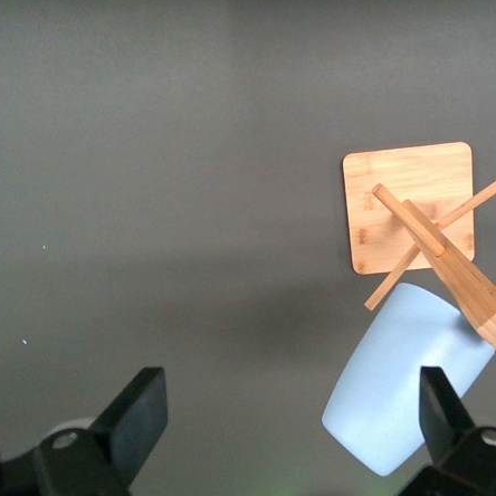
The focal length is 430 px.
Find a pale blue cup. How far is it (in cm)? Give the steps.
Pixel: (417, 331)
Edges: (348, 449), (454, 308)
Apparent size = √((454 - 348)² + (449 - 308)²) = 176 px
Real size ≈ 10.7 cm
Depth = focal length × real size / apparent size = 430 × 10.7 / 176 = 26.1 cm
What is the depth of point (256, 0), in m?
0.516
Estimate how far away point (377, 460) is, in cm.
25.8
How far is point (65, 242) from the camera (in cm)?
59.5
